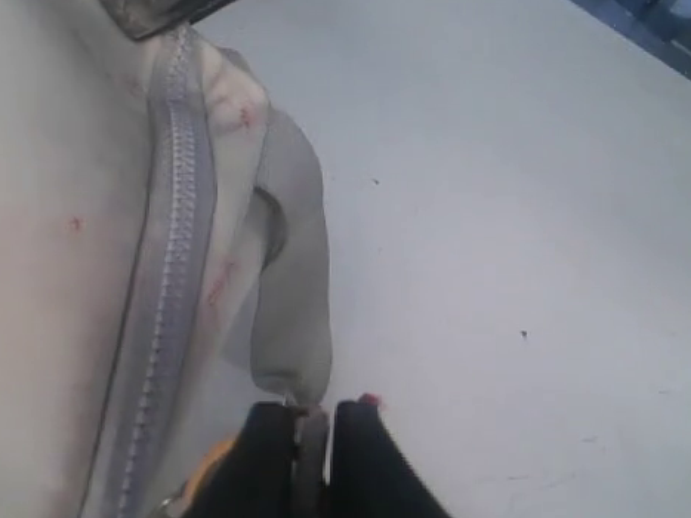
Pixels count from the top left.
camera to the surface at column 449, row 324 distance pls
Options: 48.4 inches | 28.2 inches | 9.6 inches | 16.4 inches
16.4 inches
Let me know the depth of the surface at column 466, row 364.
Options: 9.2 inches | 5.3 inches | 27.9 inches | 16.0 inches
16.0 inches
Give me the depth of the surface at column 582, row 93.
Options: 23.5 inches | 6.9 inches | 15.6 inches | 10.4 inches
23.5 inches
